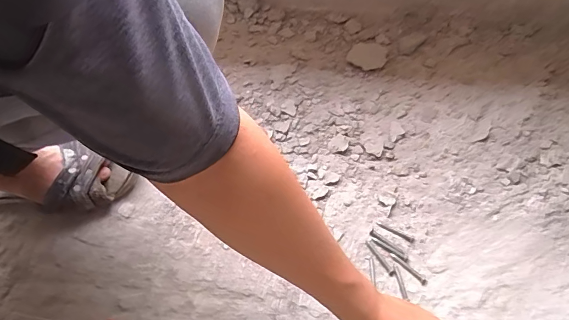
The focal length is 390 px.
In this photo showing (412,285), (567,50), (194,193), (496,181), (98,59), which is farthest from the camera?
(567,50)

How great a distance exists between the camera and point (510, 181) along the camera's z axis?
0.524m

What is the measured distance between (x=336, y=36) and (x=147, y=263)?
462 millimetres

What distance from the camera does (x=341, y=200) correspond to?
20.93 inches

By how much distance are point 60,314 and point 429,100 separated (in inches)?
23.04

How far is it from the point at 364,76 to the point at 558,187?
30.8 centimetres

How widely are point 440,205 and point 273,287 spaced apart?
0.246 meters

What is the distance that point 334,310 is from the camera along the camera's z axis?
0.370 m

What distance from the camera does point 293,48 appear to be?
65.5cm

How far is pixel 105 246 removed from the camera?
52.1 cm

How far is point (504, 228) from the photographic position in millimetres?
501

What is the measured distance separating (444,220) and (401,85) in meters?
0.222

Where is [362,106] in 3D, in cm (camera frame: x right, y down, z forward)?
(12.0, -8.1, 60.1)

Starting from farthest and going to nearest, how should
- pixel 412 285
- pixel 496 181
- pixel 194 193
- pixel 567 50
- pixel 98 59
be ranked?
pixel 567 50, pixel 496 181, pixel 412 285, pixel 194 193, pixel 98 59

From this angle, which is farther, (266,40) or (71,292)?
(266,40)

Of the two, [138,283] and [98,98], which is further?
[138,283]

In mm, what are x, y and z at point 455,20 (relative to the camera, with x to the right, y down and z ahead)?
(286, -233, 654)

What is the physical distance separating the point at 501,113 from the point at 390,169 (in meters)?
0.184

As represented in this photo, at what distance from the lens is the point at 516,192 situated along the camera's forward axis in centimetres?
51.7

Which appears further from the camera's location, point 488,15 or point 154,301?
point 488,15

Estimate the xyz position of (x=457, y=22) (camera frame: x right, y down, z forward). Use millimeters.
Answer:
(288, -228, 650)

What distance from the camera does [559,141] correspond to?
539 millimetres

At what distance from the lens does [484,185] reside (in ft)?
1.727
